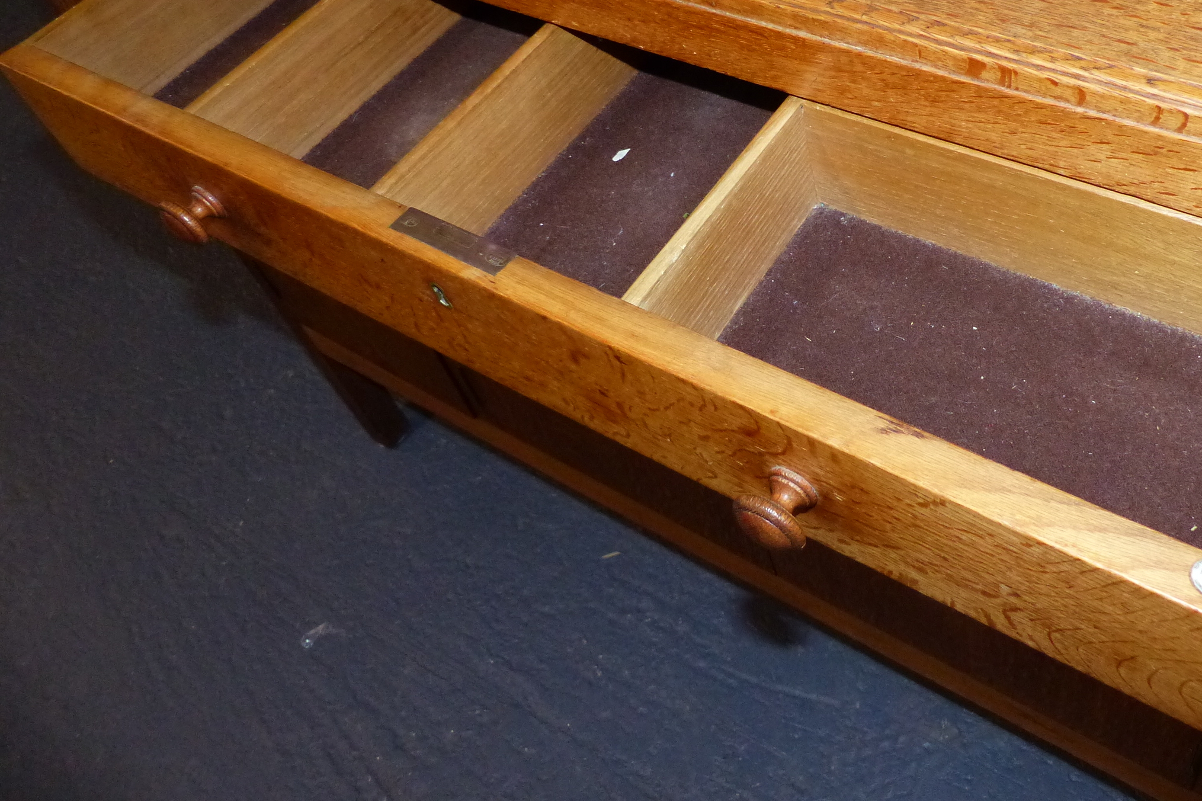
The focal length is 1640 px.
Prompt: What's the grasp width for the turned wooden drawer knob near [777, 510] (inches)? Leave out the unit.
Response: 1.3

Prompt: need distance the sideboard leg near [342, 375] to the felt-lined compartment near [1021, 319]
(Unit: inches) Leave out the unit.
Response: 22.2

